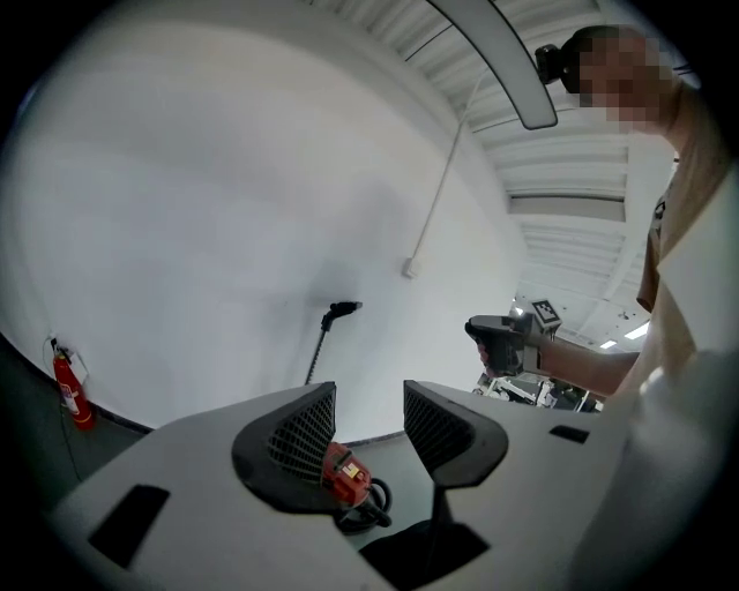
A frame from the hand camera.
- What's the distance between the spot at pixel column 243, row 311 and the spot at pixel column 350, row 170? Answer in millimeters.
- 728 millimeters
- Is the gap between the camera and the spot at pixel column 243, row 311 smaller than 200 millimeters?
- no
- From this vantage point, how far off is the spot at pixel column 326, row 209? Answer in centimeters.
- 65.2 centimeters
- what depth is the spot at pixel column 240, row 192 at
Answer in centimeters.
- 48.5 centimeters
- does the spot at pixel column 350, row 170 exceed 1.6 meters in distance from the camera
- no
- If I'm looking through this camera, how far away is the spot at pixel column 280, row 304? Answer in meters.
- 0.651 meters
